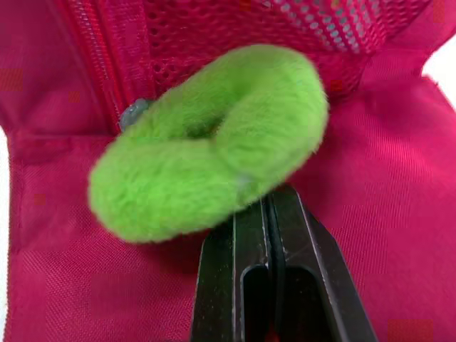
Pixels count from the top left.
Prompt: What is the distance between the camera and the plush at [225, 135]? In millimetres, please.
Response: The plush at [225, 135] is at a depth of 61 millimetres.

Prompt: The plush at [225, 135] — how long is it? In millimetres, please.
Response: The span of the plush at [225, 135] along its longest direction is 65 millimetres.

